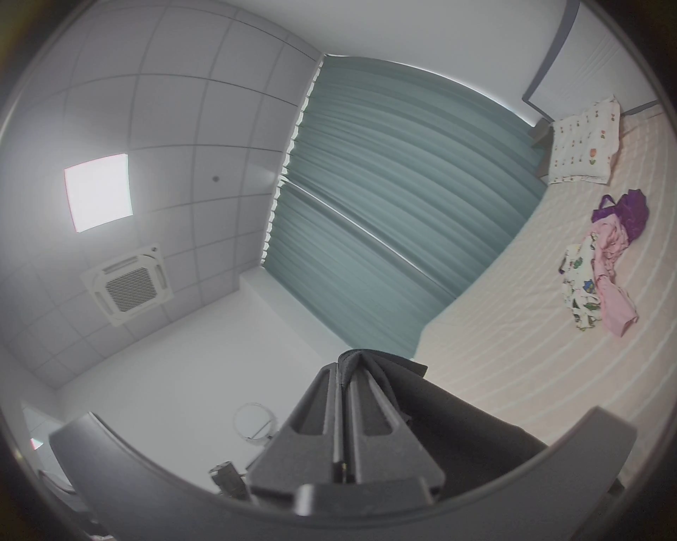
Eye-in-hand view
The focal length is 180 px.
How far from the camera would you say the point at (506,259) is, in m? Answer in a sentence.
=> It's about 0.92 meters away.
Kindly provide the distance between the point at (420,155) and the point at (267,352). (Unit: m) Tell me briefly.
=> About 2.98 meters apart.
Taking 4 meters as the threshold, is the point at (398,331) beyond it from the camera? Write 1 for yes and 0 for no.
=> 0
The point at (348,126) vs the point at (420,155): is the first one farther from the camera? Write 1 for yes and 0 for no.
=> 1
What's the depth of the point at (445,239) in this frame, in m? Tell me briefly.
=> Somewhere near 1.52 meters.
